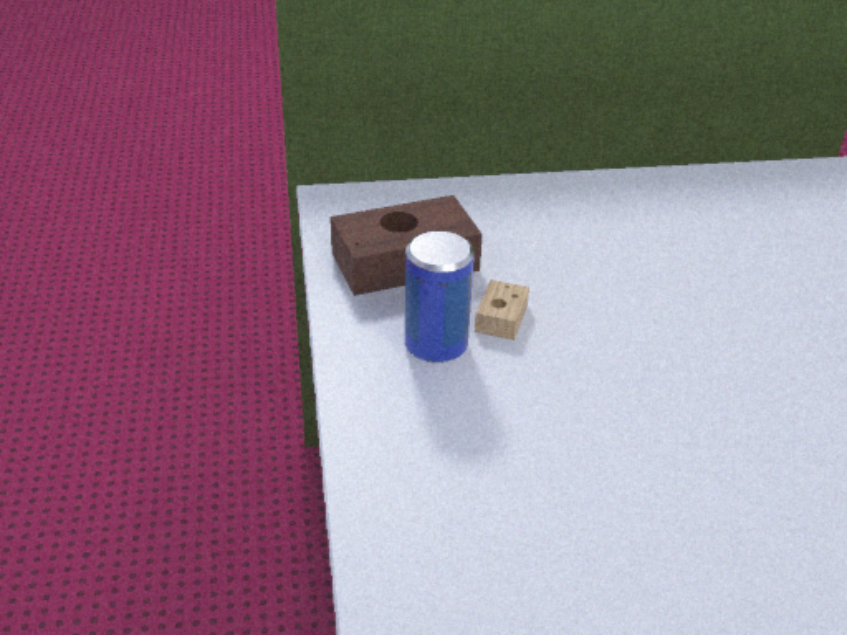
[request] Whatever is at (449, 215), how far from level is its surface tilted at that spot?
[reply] 0 deg.
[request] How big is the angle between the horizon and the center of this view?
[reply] 38 deg.
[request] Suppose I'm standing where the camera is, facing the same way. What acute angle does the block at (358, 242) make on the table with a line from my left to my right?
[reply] 20 deg.
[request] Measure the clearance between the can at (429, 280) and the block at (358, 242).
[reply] 7.4 cm.
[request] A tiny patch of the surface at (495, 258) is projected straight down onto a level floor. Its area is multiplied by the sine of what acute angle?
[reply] 90 deg.
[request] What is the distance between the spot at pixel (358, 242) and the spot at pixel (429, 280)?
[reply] 17.2 cm.
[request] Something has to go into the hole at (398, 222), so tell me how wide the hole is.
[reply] 4.3 cm.
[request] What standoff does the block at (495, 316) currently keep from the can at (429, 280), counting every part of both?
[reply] 1.3 cm.
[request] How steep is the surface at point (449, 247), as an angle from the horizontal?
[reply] 0 deg.
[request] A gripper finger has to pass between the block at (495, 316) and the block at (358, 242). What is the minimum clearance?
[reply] 5.0 cm.
